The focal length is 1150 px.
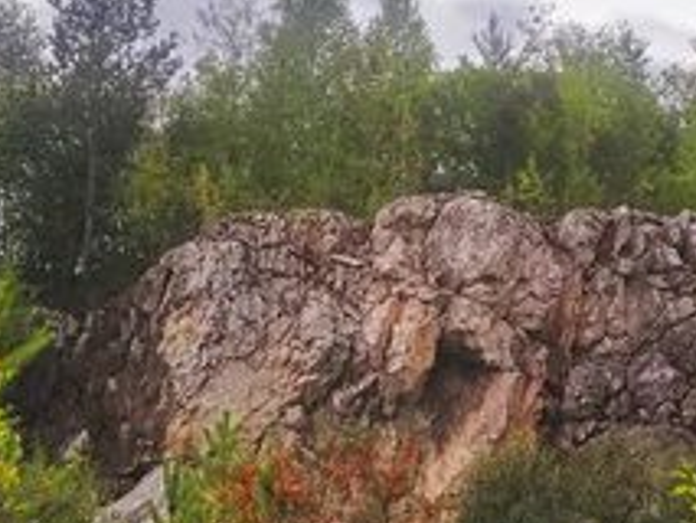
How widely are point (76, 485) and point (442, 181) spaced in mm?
18457

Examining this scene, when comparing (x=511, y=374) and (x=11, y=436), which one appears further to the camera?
(x=511, y=374)

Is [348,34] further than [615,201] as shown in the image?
Yes

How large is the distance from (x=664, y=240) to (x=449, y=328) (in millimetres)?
5869

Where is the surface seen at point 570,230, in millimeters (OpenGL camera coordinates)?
(5385, 748, -28594)

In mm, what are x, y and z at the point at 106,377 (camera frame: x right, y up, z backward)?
(-6274, -3007, -29504)

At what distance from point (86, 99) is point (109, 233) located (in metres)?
4.69

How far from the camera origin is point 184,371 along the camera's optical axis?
27654 mm

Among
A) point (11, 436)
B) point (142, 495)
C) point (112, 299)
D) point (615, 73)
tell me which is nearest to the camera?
point (11, 436)

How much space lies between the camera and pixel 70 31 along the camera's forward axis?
38.2 metres

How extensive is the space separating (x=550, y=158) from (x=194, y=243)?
11.0 metres

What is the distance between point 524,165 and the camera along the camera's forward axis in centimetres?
3388

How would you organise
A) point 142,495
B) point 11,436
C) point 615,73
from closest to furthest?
point 11,436 < point 142,495 < point 615,73

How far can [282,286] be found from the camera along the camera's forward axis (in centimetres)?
2814

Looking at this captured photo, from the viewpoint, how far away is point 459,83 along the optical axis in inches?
1414

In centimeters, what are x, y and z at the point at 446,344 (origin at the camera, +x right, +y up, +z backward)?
(226, -195, -2706)

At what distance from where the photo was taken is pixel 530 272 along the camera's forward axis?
27820 mm

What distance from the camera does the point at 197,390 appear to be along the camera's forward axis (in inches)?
1074

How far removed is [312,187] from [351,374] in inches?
336

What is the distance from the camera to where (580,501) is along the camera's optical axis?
18.4 metres

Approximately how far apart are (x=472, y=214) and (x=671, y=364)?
229 inches

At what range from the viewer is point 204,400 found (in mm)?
27100

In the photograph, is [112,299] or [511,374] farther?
[112,299]
